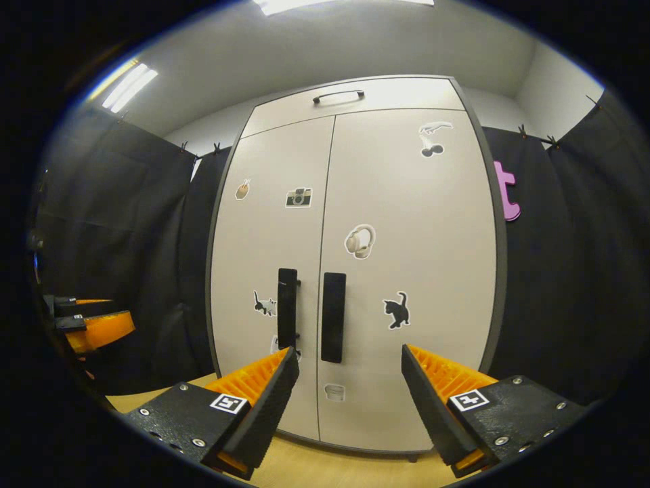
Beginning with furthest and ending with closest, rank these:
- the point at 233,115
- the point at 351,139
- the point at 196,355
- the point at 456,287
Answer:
the point at 233,115, the point at 196,355, the point at 351,139, the point at 456,287

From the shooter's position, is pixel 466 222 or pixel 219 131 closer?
pixel 466 222

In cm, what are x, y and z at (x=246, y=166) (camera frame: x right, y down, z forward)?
(-18.3, -19.9, 44.2)

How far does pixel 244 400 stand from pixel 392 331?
0.26 meters

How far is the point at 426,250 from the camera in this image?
27.7 cm

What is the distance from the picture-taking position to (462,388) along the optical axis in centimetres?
6.7

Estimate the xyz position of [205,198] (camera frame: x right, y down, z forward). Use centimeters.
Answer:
(-76.3, -32.8, 119.7)

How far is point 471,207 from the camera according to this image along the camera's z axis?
0.26m

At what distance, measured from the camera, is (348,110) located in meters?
0.37

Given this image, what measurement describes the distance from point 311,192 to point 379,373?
1.156ft

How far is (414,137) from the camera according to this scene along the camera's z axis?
0.31 meters

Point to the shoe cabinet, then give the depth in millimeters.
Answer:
[352,272], 314 millimeters

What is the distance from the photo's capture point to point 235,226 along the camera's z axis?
0.41 metres

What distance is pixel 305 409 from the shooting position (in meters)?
0.30

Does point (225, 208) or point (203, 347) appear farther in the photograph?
point (203, 347)

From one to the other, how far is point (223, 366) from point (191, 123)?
9.357 ft

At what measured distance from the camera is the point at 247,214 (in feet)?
1.34

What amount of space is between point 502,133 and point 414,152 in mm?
922
